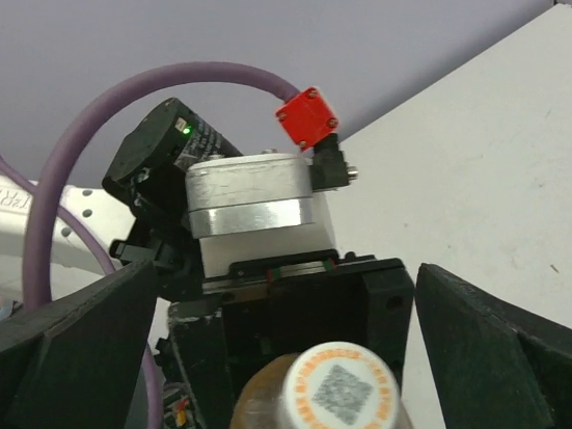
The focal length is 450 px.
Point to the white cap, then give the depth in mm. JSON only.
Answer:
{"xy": [342, 395], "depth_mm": 110}

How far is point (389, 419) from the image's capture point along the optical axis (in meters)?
0.107

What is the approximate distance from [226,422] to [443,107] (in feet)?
2.231

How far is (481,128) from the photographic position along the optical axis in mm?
685

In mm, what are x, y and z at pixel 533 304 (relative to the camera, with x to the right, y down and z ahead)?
(281, 103, 504)

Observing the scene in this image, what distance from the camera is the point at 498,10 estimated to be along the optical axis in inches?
30.04

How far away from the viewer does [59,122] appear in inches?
24.70

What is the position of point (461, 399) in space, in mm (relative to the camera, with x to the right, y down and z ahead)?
(43, 45, 108)

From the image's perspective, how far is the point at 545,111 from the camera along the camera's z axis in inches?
25.67

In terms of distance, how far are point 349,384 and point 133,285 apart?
0.065 m

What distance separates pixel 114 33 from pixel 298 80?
0.276 metres

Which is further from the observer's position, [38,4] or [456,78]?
[456,78]

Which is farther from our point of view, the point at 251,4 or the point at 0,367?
the point at 251,4

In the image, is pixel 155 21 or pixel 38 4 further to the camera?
pixel 155 21

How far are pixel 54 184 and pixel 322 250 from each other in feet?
0.373

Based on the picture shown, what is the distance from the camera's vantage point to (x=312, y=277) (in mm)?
192

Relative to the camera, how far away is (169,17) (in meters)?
0.592

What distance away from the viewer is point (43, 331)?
0.086 m
